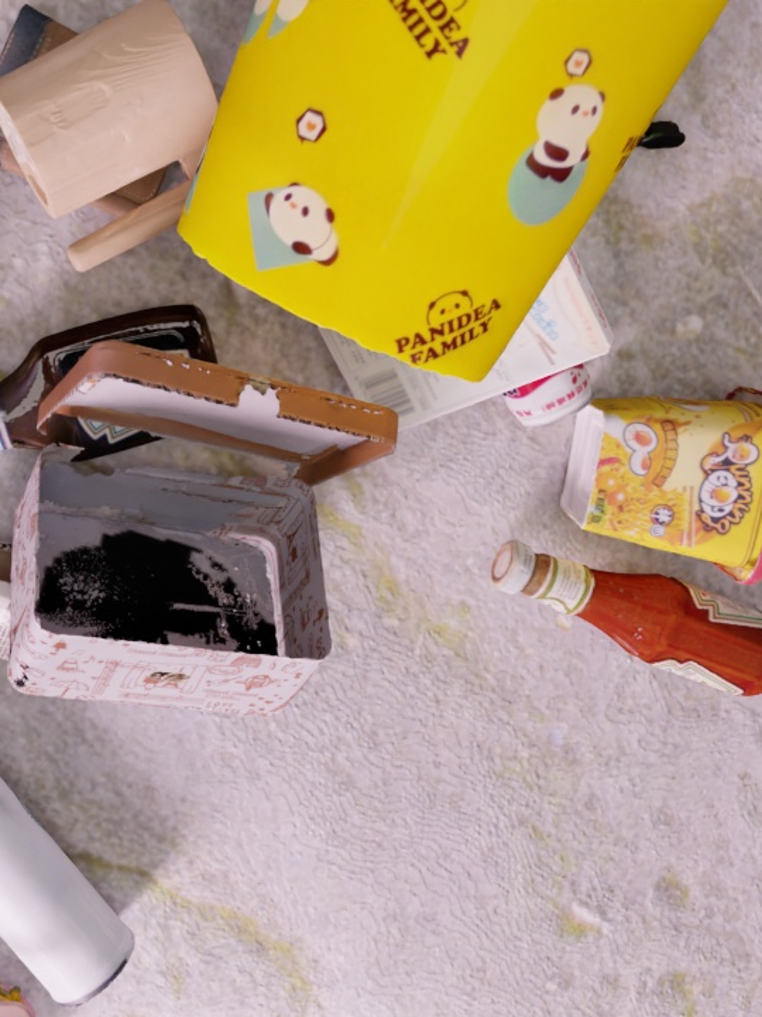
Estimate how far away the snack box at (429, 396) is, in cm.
77.7
